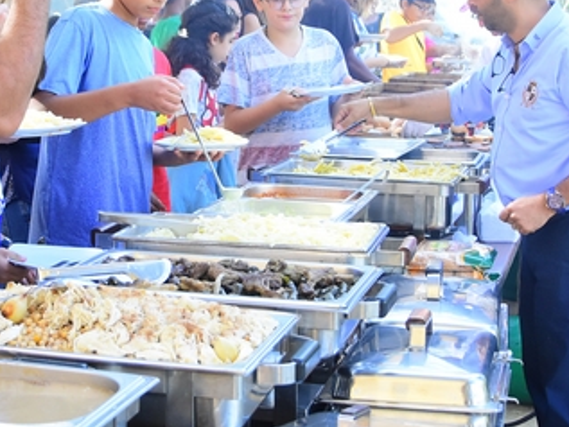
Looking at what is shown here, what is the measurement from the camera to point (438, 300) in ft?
9.54

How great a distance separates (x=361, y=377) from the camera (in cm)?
224

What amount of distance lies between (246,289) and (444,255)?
4.40 feet

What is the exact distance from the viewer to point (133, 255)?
257cm

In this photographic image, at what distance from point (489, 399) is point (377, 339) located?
0.34 m

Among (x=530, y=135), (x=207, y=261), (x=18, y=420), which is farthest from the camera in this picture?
(x=530, y=135)

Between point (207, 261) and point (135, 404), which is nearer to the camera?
point (135, 404)

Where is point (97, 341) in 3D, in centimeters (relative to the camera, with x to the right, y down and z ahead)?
(-31, 21, 180)

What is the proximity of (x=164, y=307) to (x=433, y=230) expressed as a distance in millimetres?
1926

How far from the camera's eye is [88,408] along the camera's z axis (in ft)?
5.27

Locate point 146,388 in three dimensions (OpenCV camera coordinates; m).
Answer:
(-0.21, 0.26, 1.64)

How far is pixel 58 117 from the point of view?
2.85 meters

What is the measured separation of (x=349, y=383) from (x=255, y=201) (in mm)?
1178

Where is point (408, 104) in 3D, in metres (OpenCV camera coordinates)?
(0.44, -0.39, 3.88)

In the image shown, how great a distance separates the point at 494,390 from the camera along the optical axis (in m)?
2.40

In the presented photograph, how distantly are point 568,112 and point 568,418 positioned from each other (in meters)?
0.84

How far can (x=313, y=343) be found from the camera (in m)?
2.09

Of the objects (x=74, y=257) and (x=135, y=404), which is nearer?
(x=135, y=404)

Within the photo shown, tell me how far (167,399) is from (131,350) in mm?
103

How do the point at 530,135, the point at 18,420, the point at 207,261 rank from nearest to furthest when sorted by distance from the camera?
the point at 18,420 < the point at 207,261 < the point at 530,135

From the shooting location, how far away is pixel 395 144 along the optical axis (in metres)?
4.69

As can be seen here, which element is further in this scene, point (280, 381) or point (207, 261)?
point (207, 261)

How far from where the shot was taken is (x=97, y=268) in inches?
94.1
